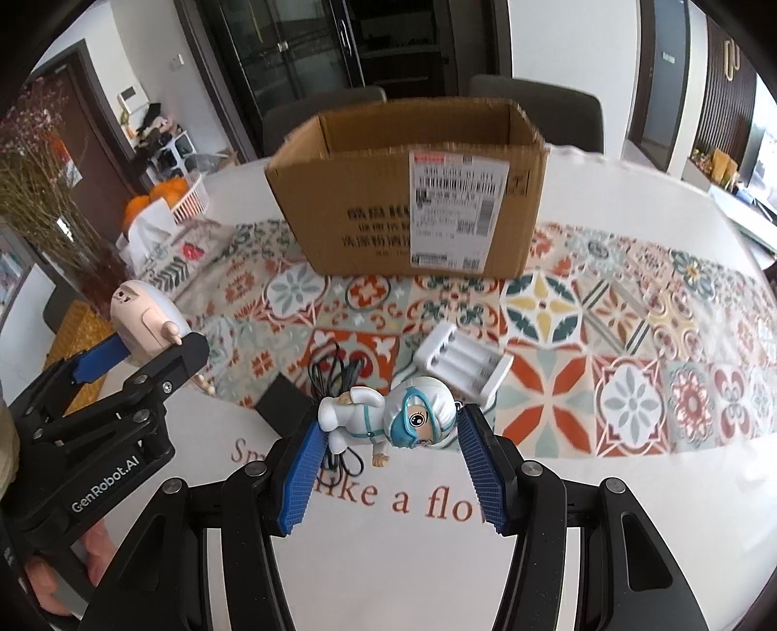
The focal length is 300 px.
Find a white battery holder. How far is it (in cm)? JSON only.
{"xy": [462, 362], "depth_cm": 25.1}
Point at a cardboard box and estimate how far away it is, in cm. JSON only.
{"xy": [341, 174], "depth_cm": 21.3}
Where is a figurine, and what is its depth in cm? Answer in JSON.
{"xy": [416, 415], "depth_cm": 9.8}
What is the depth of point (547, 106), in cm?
51.6
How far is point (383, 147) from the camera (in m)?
0.317
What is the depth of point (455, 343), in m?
0.261
